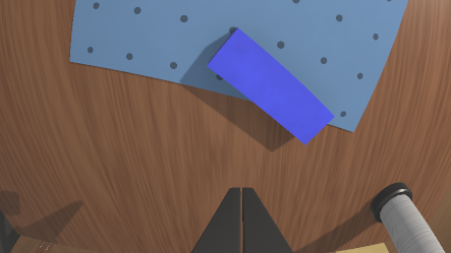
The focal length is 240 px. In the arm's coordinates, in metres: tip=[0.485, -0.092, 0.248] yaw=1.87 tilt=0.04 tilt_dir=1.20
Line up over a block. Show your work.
Block: at (270, 85)
Going straight down, the gripper lands at: (234, 89)
Error right in the image ≈ 0.038 m
Error up in the image ≈ 0.011 m
Image right, in the arm's axes = (cos(yaw), sin(yaw)) = (cos(1.87), sin(1.87)) = (-0.295, 0.956)
Image up, in the arm's axes = (-sin(yaw), cos(yaw)) = (-0.956, -0.295)
Move = error right × image right + error up × image up = 0.038 × (-0.295, 0.956) + 0.011 × (-0.956, -0.295) = (-0.022, 0.033) m
Goal = tip + move = (0.485, -0.092) + (-0.022, 0.033) = (0.463, -0.059) m
Length of the move = √((-0.022)² + 0.033²) = 0.040 m
Already lined up (within 0.02 m)? 0.040 ≥ 0.02, so no
